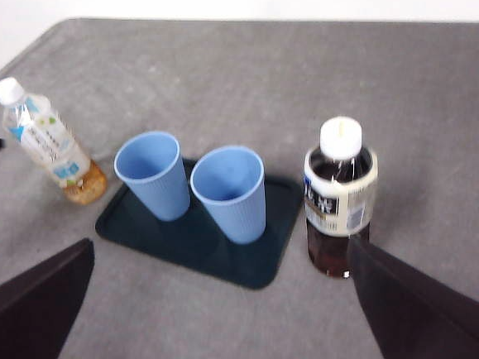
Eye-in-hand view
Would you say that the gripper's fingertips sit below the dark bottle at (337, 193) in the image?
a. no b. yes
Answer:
b
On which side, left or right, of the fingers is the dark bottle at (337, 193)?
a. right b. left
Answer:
a
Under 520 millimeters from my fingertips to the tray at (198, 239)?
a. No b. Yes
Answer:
b
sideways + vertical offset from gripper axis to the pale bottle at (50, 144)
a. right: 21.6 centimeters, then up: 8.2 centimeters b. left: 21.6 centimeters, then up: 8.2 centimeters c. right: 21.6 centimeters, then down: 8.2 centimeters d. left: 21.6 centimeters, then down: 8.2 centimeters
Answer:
d
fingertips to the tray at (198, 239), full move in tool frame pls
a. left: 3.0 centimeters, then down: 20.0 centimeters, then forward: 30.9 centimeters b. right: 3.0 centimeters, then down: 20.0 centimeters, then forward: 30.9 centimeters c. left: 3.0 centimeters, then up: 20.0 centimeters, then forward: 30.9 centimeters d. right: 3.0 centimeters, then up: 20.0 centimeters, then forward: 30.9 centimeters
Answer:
a
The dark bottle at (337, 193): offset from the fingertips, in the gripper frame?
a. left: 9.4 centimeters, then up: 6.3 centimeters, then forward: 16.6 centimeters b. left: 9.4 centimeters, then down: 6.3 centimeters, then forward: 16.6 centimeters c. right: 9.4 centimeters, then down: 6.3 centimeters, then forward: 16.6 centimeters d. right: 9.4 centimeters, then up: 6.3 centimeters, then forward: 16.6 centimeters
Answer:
c
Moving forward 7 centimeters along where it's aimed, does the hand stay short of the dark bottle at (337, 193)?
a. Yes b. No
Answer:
a
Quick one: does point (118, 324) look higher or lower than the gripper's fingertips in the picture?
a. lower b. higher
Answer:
a
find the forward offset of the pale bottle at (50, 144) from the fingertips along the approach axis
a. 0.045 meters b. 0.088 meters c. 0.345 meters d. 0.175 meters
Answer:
c
